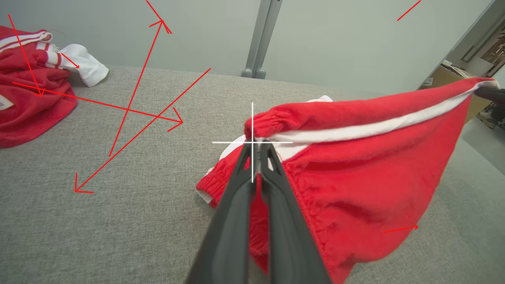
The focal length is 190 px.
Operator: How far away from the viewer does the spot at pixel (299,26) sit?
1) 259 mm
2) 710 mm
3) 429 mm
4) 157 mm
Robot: 2) 710 mm
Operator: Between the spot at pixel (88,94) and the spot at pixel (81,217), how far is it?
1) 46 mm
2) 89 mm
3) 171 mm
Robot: 3) 171 mm
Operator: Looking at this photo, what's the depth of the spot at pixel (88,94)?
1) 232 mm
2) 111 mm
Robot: 1) 232 mm
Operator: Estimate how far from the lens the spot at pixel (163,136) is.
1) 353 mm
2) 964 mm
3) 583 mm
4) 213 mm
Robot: 4) 213 mm
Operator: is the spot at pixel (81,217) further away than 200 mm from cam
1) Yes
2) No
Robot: 2) No
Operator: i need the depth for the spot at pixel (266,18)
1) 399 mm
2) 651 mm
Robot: 2) 651 mm
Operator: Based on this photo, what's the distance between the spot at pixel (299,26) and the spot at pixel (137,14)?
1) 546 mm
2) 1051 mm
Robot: 1) 546 mm
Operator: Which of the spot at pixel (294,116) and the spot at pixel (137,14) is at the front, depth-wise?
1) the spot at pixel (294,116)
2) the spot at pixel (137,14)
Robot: 1) the spot at pixel (294,116)
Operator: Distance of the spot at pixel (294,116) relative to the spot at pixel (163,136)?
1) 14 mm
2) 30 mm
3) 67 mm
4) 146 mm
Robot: 4) 146 mm
